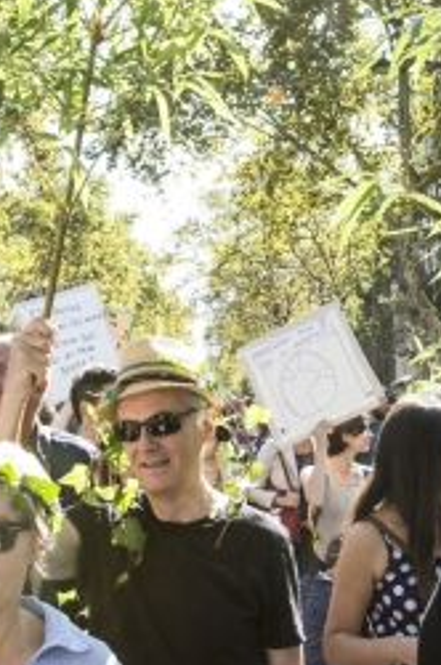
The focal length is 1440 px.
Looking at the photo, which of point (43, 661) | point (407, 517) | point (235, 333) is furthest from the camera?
point (235, 333)

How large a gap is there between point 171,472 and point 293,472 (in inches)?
223

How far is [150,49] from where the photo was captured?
3.67 meters

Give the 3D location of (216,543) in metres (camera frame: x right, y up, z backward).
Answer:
(-0.01, -0.54, -3.74)

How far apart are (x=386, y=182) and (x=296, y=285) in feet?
179

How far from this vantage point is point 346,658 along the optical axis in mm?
4652

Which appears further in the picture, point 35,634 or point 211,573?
point 211,573

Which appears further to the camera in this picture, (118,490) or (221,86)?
(221,86)

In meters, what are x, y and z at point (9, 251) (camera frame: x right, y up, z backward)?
(-6.26, 2.40, -42.43)

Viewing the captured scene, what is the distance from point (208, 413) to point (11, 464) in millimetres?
988

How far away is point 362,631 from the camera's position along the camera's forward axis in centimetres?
475

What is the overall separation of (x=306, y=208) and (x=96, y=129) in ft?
97.7

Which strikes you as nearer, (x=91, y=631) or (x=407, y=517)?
(x=91, y=631)

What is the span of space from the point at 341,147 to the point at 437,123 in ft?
11.5

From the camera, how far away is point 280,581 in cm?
375

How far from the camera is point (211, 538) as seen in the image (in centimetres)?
375

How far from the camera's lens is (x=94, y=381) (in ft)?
27.3

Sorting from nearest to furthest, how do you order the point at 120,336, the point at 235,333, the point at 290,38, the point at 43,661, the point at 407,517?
the point at 43,661, the point at 407,517, the point at 120,336, the point at 290,38, the point at 235,333

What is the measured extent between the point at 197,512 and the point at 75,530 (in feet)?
1.07

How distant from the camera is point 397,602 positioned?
4.64 meters

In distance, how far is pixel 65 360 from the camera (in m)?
11.1

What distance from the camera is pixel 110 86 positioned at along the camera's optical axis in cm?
369

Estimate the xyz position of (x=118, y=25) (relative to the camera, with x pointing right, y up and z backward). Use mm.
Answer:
(-264, 790, -3652)
